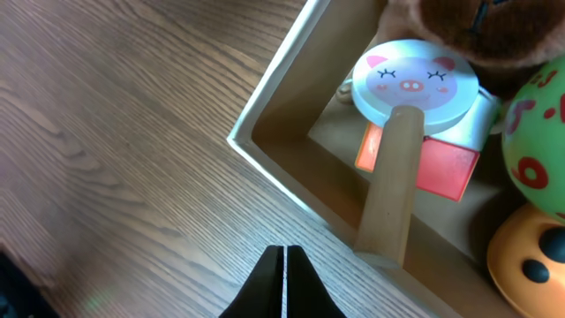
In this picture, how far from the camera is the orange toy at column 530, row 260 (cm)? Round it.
~12 cm
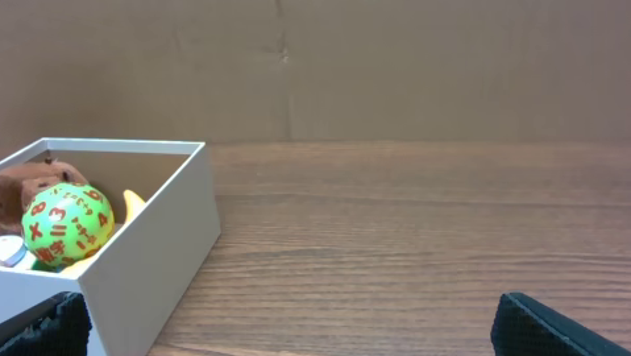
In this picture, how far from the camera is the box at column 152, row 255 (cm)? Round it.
~31 cm
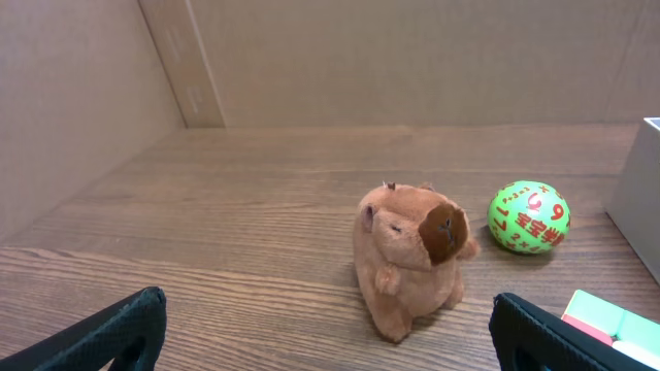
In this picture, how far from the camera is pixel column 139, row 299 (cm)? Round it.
~8 cm
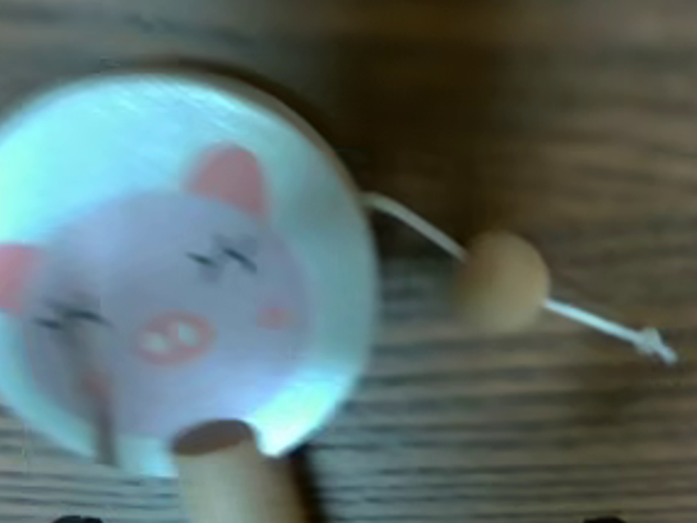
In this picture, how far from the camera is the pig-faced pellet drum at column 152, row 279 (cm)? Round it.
~9 cm
